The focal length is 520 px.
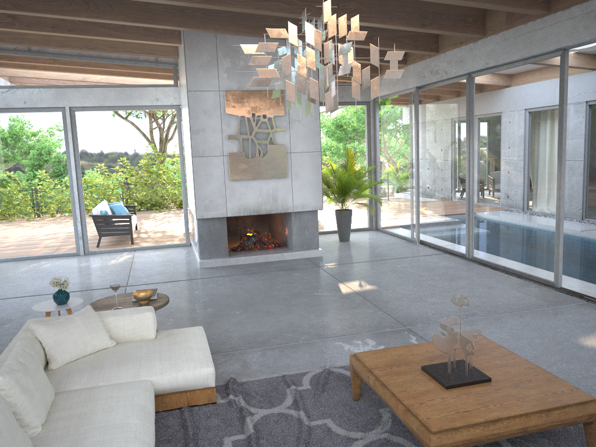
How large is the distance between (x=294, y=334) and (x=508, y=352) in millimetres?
2098

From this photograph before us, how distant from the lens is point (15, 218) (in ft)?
30.2

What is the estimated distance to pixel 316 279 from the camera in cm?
703

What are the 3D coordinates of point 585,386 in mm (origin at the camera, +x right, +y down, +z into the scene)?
(2041, 1160, 3668)

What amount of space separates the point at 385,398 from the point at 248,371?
147 cm

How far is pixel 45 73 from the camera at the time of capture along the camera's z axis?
903cm

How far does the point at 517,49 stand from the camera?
6.28 meters

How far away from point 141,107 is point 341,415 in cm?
764

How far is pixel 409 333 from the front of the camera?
486 cm

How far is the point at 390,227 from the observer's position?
10320mm

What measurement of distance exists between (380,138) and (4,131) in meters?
6.93

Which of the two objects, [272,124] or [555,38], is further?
[272,124]

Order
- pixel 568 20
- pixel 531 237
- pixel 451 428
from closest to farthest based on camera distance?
1. pixel 451 428
2. pixel 568 20
3. pixel 531 237

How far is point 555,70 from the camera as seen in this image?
5.90 meters

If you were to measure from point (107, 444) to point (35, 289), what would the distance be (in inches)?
207

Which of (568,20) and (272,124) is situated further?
(272,124)

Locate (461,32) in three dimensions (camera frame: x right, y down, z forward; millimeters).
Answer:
(2134, -2483, 6722)

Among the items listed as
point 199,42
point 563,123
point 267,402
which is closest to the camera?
point 267,402

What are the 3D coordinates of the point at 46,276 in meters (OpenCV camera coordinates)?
(-3.84, 0.81, 7.87)

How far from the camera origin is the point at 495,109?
6.99 meters

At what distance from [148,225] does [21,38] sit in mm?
3740

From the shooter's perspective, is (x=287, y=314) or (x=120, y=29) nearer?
(x=287, y=314)

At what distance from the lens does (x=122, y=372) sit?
11.5 ft
